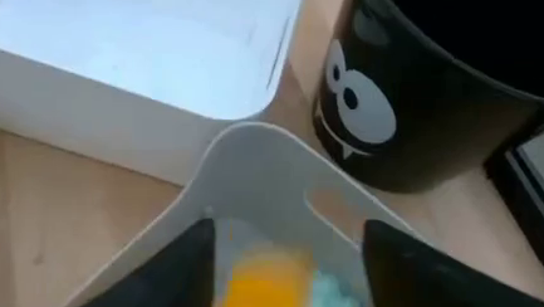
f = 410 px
The depth of the surface at 19,282 is 18.1 cm.
The camera is separated from the surface at 485,259 by 24.9 cm.
Of the surface at 84,3 and the surface at 63,84, the one sitting further away is the surface at 84,3.
The distance of the surface at 241,213 from the surface at 67,243 is about 8.8 cm.
The surface at 241,213 is at a depth of 20.8 cm.
